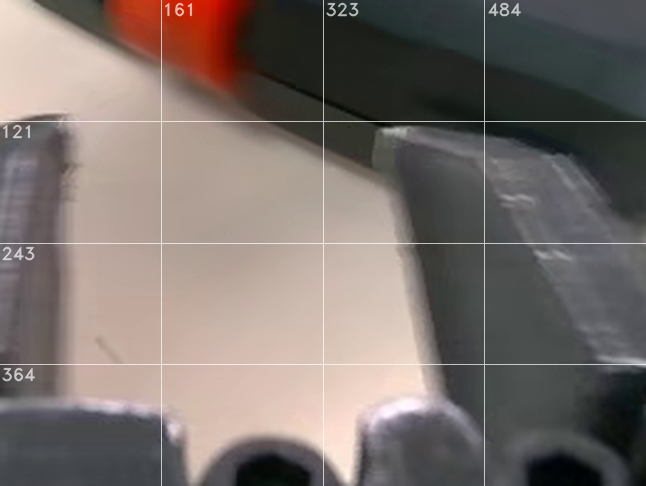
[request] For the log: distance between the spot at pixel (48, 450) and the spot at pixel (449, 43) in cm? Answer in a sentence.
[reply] As the crow flies, the spot at pixel (48, 450) to the spot at pixel (449, 43) is 13.4 cm.
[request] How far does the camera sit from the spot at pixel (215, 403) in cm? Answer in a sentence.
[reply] Measured from the camera, the spot at pixel (215, 403) is 21.1 cm away.
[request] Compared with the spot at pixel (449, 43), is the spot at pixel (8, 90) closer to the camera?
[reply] no
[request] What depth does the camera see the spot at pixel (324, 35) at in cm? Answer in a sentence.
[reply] The estimated depth of the spot at pixel (324, 35) from the camera is 18.7 cm.
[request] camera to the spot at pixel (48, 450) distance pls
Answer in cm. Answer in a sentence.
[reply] Along the camera's viewing axis, the spot at pixel (48, 450) is 6.0 cm out.
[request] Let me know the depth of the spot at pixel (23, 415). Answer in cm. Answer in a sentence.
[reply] The depth at the spot at pixel (23, 415) is 6.3 cm.
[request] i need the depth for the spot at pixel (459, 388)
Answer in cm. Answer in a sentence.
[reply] From the lens, the spot at pixel (459, 388) is about 8.9 cm away.
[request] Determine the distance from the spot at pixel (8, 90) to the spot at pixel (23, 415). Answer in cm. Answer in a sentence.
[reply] Taking depth into account, the spot at pixel (8, 90) and the spot at pixel (23, 415) are 19.2 cm apart.
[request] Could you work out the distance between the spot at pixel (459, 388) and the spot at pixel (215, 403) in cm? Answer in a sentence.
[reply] From the spot at pixel (459, 388) to the spot at pixel (215, 403) it is 12.9 cm.
